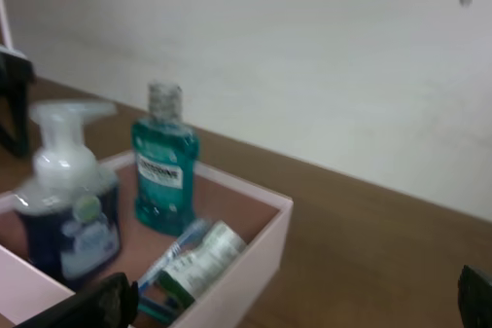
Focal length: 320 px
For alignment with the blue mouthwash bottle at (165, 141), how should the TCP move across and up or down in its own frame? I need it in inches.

left by 4.8 inches, down by 1.3 inches

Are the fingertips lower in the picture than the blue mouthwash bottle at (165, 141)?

yes

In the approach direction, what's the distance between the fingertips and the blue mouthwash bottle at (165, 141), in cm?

~23.7 centimeters

